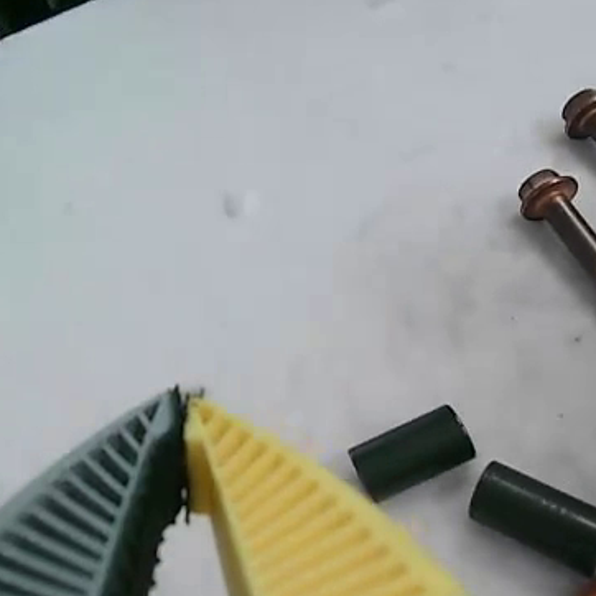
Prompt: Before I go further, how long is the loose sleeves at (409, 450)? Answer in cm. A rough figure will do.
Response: 3 cm

